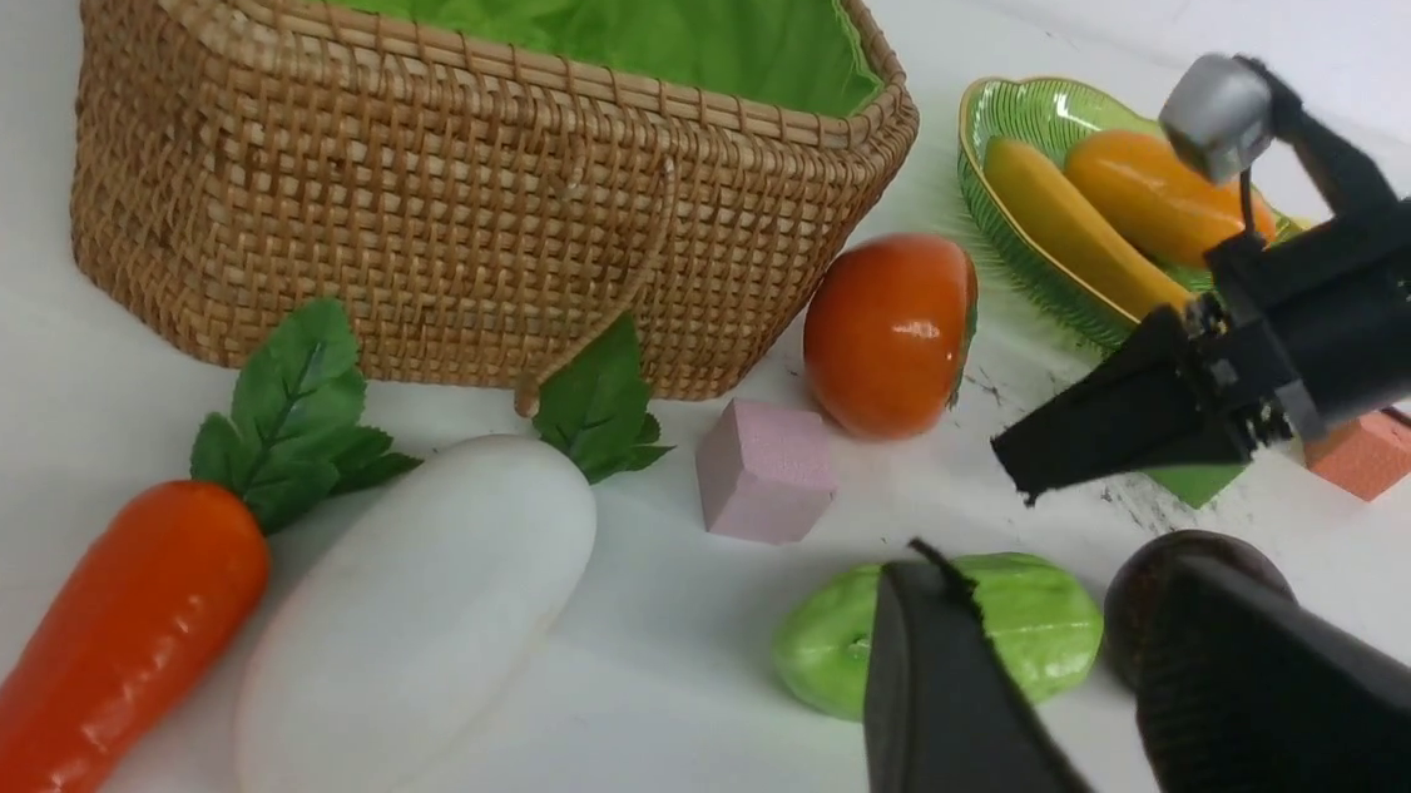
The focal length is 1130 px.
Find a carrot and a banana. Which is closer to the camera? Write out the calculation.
Carrot: at (161, 594), depth ≈ 26.3 cm
Banana: at (1051, 212), depth ≈ 55.5 cm
Depths: 26.3 < 55.5
Closer to the camera: carrot
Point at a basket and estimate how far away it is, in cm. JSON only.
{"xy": [434, 174], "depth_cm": 32.2}
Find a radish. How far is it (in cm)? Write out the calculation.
Position in the image: (416, 615)
Edges: (328, 552), (490, 703)
Apparent size = sqrt((490 - 328)^2 + (703 - 552)^2) = 221 px
Actual size ≈ 5.6 cm
Depth = focal length * actual size / apparent size = 1130 * 5.6 / 221 = 28.6 cm
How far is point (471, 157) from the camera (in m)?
0.320
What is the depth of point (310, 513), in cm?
33.0
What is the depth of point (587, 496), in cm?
33.4
